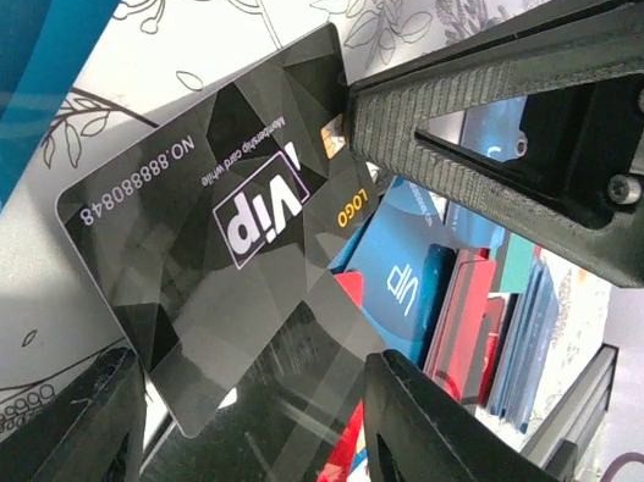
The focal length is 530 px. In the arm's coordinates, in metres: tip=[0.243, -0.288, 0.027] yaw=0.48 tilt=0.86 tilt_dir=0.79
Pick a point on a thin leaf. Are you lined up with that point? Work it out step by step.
Thin leaf: at (364, 27)
Going straight down, the gripper lands at: (201, 351)
Offset right in the image ≈ 0.067 m
Offset up in the image ≈ 0.066 m
Image right, in the arm's axes = (cos(yaw), sin(yaw)) = (cos(0.48), sin(0.48)) = (0.887, 0.462)
Image up, in the arm's axes = (-sin(yaw), cos(yaw)) = (-0.462, 0.887)
Move = offset right × image right + offset up × image up = 0.067 × (0.887, 0.462) + 0.066 × (-0.462, 0.887) = (0.029, 0.089) m
Target = tip + move = (0.243, -0.288) + (0.029, 0.089) = (0.272, -0.199) m
Distance to move = √(0.029² + 0.089²) = 0.094 m
Lined up (within 0.02 m)? 0.094 ≥ 0.02, so no
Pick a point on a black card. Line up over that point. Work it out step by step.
Black card: at (213, 219)
Going straight down, the gripper lands at: (201, 351)
Offset right in the image ≈ 0.006 m
Offset up in the image ≈ 0.025 m
Image right, in the arm's axes = (cos(yaw), sin(yaw)) = (cos(0.48), sin(0.48)) = (0.887, 0.462)
Image up, in the arm's axes = (-sin(yaw), cos(yaw)) = (-0.462, 0.887)
Move = offset right × image right + offset up × image up = 0.006 × (0.887, 0.462) + 0.025 × (-0.462, 0.887) = (-0.006, 0.025) m
Target = tip + move = (0.243, -0.288) + (-0.006, 0.025) = (0.237, -0.263) m
Distance to move = √((-0.006)² + 0.025²) = 0.026 m
Lined up before moving (within 0.02 m)? 0.026 ≥ 0.02, so no
